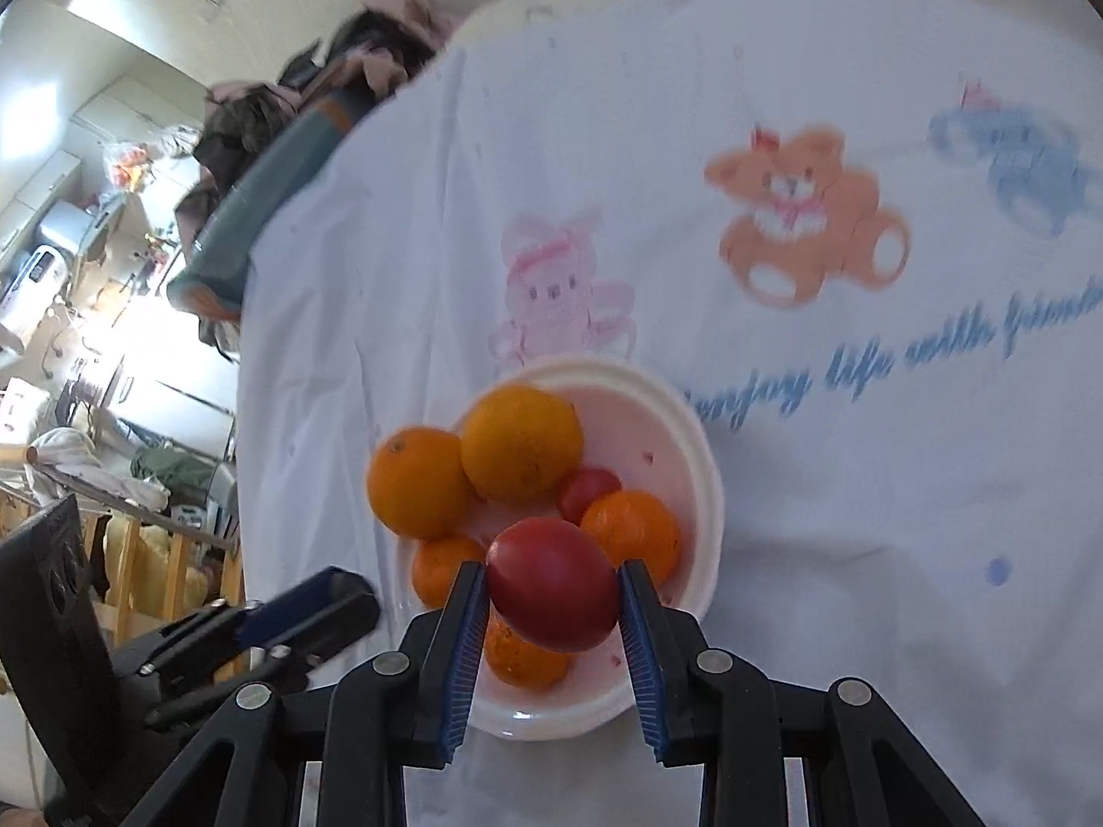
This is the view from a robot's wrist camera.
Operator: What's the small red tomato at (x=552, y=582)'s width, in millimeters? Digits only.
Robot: 37
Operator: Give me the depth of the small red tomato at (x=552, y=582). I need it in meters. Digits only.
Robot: 0.11
